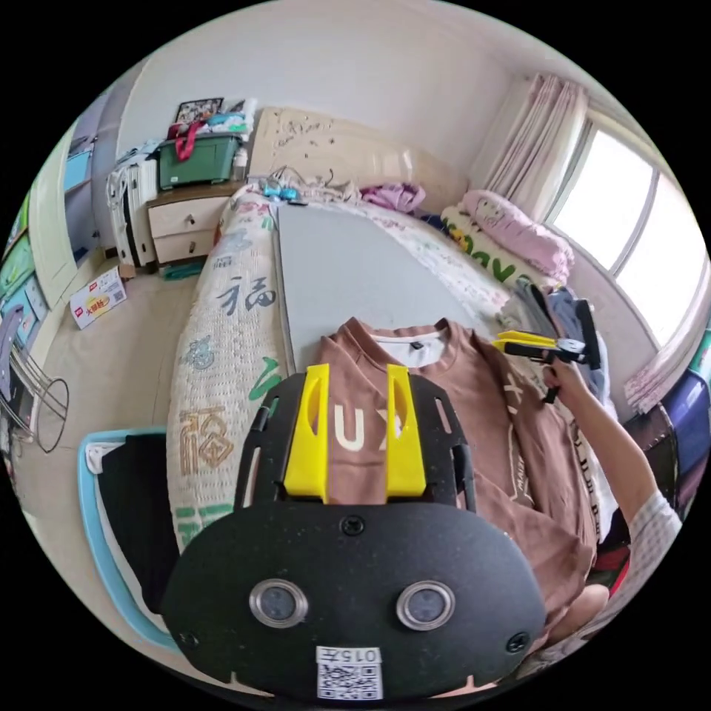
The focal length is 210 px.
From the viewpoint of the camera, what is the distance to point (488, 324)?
0.553 metres

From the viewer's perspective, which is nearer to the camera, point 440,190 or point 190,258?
point 190,258

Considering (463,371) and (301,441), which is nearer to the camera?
(301,441)

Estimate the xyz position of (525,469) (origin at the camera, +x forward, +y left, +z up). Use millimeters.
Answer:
(255, -285, -181)

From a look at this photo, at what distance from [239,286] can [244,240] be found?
26.5 centimetres

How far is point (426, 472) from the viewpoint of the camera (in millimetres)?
64

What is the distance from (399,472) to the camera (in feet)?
0.213

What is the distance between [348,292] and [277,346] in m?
0.199

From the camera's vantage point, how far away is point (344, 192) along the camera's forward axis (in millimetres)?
1099

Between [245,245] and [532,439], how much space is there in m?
0.810

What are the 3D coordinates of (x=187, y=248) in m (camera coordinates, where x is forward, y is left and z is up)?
(0.906, 1.066, 0.711)

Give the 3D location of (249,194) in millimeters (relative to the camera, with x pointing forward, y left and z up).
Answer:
(814, 599, 920)

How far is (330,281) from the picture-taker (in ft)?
1.409

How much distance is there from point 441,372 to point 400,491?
0.984 feet

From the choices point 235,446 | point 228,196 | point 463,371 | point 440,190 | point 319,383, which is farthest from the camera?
point 440,190

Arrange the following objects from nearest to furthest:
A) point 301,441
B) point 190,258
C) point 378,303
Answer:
point 301,441, point 378,303, point 190,258

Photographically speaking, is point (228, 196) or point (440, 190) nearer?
point (228, 196)

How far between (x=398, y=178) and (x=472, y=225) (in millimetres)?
825

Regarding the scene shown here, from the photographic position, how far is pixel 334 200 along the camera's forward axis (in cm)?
107.3

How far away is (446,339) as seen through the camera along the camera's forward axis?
394 millimetres

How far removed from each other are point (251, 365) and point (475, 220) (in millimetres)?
1718

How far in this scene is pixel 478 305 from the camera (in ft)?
2.036

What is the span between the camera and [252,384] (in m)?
0.257
